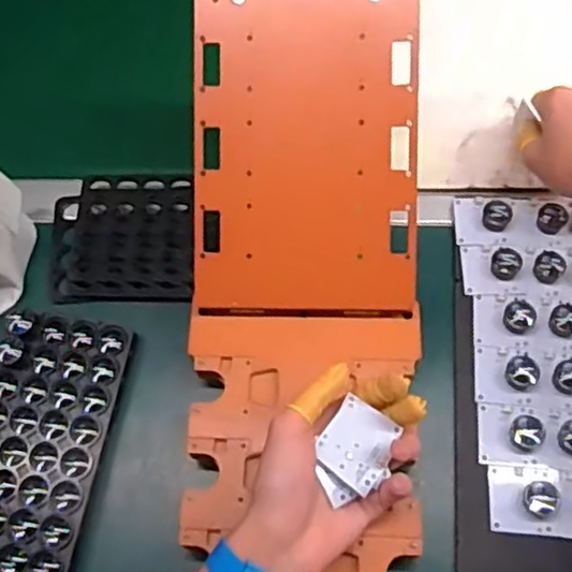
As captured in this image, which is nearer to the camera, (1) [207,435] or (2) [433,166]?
(1) [207,435]

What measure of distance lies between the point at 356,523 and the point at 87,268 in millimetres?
292

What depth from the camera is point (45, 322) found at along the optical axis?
0.54m

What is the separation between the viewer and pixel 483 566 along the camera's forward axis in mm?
484

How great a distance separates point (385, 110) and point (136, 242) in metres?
0.23

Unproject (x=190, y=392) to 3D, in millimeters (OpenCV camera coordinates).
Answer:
(-73, 81, 541)

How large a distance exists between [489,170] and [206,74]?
260 millimetres

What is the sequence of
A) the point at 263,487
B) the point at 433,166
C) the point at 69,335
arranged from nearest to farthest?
1. the point at 263,487
2. the point at 69,335
3. the point at 433,166

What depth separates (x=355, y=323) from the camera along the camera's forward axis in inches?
20.34

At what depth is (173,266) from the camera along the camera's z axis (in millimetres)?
580

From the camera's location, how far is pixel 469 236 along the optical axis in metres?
0.58

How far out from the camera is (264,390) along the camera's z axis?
20.03 inches

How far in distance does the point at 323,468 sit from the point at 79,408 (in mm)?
194

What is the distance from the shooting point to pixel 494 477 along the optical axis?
50.2cm

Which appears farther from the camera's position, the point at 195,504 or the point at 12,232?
the point at 12,232

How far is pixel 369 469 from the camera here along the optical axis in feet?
1.46

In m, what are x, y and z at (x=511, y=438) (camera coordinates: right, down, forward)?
(0.161, 0.109, 0.512)

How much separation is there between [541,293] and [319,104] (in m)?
0.23

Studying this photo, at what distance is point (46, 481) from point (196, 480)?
10.6cm

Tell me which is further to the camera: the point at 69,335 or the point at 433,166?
the point at 433,166

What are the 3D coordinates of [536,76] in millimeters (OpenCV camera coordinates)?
(225, -189, 643)

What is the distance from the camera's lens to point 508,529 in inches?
19.23

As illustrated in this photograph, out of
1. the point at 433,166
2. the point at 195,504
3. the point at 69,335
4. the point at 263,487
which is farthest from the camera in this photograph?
the point at 433,166
